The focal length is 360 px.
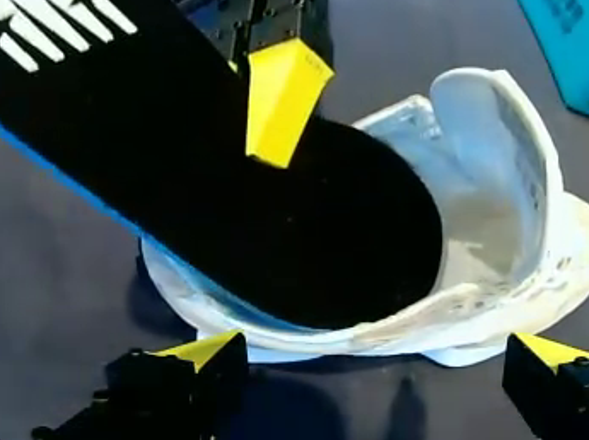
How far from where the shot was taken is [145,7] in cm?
7.7

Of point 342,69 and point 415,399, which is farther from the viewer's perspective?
point 342,69

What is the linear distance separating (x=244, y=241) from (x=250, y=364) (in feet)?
0.394

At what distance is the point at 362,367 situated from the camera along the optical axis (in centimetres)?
20.3

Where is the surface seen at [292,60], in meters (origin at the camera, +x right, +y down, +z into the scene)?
(-0.002, -0.050, 0.106)

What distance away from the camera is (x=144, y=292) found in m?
0.222

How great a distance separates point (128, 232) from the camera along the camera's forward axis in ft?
0.781

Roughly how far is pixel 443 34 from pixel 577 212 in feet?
0.861

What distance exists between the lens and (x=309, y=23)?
0.358ft

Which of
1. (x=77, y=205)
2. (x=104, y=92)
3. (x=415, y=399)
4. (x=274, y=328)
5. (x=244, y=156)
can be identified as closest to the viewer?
(x=104, y=92)

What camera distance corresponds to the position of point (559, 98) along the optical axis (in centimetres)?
30.6

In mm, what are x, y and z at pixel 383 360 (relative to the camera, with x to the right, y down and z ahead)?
(51, 87, 204)

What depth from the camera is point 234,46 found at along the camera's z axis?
0.120 metres

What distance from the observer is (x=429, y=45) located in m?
0.327

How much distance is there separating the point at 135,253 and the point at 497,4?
0.530m

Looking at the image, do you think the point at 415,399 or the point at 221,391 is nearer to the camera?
the point at 221,391
